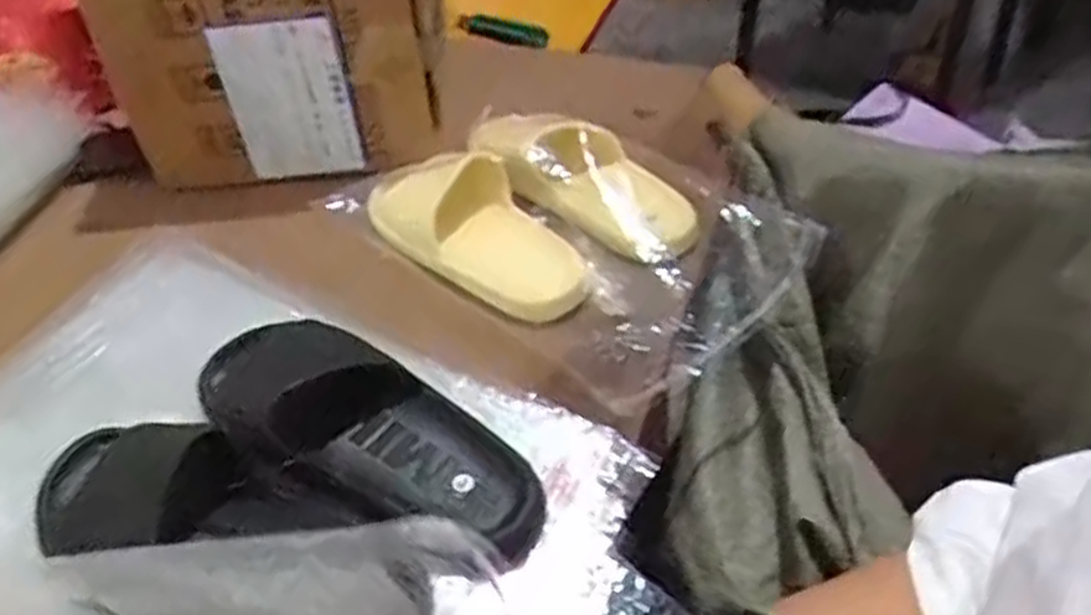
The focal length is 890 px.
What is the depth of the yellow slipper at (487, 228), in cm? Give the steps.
Edges: (413, 165), (546, 323)
Physical size across the view: about 17.8 cm
Size in pixels = sqrt((546 - 413)^2 + (323 - 165)^2) = 207 px
Distance = focal length * physical size / size in pixels = 890 * 17.8 / 207 = 76.5 cm
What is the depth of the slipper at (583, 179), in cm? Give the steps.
Edges: (482, 117), (695, 243)
Physical size across the view: about 22.1 cm
Size in pixels = sqrt((695 - 482)^2 + (243 - 117)^2) = 247 px
Distance = focal length * physical size / size in pixels = 890 * 22.1 / 247 = 79.6 cm
